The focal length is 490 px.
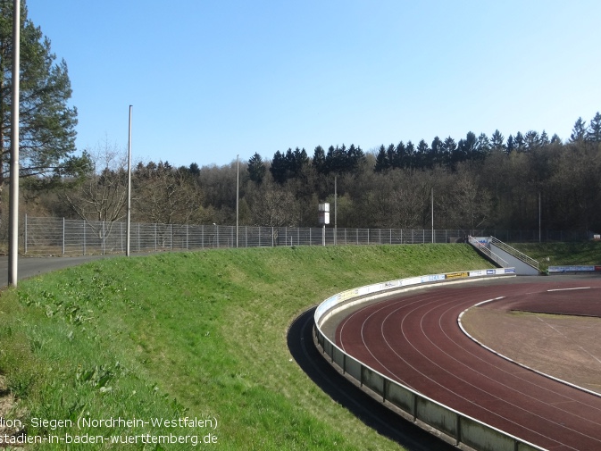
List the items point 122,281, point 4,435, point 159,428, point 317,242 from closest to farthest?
point 4,435
point 159,428
point 122,281
point 317,242

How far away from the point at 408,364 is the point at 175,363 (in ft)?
35.2

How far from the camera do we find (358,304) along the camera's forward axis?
3529cm

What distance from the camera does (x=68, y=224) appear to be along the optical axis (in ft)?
104

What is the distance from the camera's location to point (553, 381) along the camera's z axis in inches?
705

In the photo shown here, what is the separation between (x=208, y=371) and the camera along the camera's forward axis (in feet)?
44.2

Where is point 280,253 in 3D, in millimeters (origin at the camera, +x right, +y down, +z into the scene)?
(-1636, 2344, 41161)

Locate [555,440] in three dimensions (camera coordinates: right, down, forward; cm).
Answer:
(695, 585, 1294)

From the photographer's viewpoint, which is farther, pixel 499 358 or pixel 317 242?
pixel 317 242

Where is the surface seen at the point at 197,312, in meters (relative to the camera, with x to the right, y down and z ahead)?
(-4.39, 3.72, 21.04)

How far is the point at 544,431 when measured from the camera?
1351cm

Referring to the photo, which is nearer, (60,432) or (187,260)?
(60,432)

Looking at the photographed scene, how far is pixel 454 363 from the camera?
66.8 ft

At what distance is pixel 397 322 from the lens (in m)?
28.6

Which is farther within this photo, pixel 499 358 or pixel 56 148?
pixel 56 148

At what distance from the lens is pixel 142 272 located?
23.4 metres

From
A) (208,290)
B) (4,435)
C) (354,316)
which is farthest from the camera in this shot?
(354,316)

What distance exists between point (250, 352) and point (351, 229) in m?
40.3

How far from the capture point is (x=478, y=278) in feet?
178

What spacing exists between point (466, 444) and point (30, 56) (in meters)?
29.9

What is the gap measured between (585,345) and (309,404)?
1738 centimetres

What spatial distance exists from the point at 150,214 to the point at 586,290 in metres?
47.8

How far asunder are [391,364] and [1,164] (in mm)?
26205
